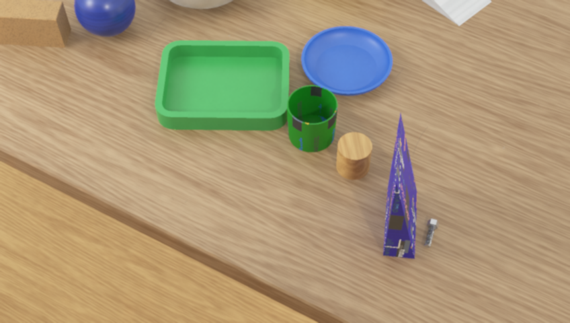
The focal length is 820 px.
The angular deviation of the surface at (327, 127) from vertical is 1°.
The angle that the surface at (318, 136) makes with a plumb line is 1°.
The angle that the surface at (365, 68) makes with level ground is 0°.
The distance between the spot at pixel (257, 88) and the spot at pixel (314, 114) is 71 millimetres.
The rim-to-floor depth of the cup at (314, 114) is 45 millimetres.
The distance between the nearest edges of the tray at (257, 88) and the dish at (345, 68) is 13 millimetres.
